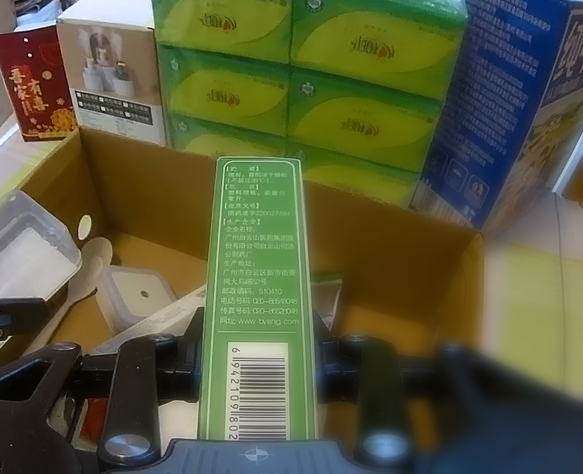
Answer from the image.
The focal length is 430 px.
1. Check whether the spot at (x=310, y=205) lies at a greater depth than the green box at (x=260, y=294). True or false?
true
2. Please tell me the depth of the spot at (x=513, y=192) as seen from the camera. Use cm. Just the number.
39.7
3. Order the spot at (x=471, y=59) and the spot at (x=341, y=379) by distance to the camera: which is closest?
spot at (x=341, y=379)
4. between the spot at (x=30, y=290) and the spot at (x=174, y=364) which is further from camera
spot at (x=30, y=290)
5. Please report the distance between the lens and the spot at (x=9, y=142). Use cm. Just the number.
51.1
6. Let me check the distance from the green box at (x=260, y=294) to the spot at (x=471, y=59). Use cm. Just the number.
31.2
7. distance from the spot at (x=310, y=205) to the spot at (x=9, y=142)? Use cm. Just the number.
45.9
